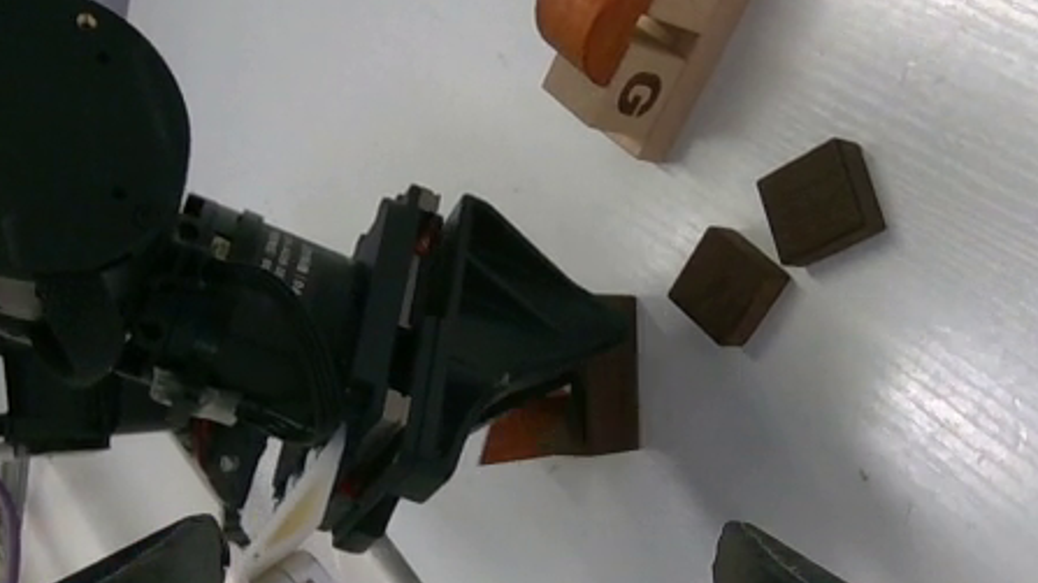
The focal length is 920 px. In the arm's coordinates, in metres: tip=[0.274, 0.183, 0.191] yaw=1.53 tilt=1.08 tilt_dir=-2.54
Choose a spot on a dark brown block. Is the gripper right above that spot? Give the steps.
Dark brown block: pixel (818, 200)
Going straight down, the gripper lands at: (947, 450)
Error right in the image ~ -0.035 m
Error up in the image ~ 0.075 m
Image right, in the arm's axes = (cos(yaw), sin(yaw)) = (cos(1.53), sin(1.53)) = (0.041, 0.999)
Image up, in the arm's axes = (-sin(yaw), cos(yaw)) = (-0.999, 0.041)
Move = error right * image right + error up * image up = -0.035 * (0.041, 0.999) + 0.075 * (-0.999, 0.041) = (-0.076, -0.032) m
Goal = tip + move = (0.274, 0.183) + (-0.076, -0.032) = (0.198, 0.151) m
Distance to move = sqrt((-0.076)**2 + (-0.032)**2) = 0.082 m
Lined up (within 0.02 m)? 0.082 >= 0.02, so no
